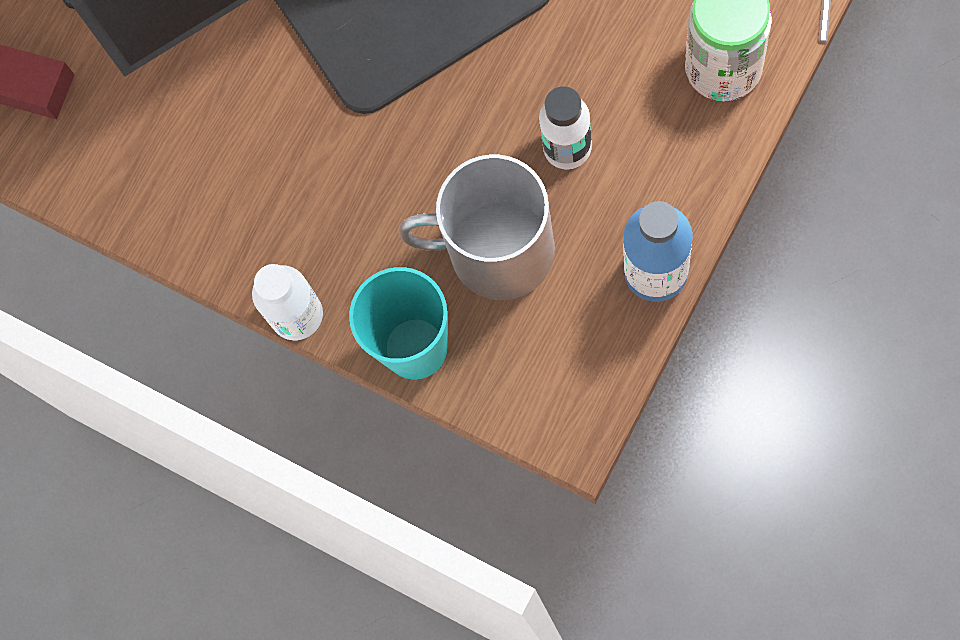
The distance between the lens and pixel (154, 73) is 1.51m.
From the look of it, pixel (805, 387) is 2.15m from the camera.
A string stretched from the bottle near (287, 301) to the cup near (401, 321) would measure 0.11m.
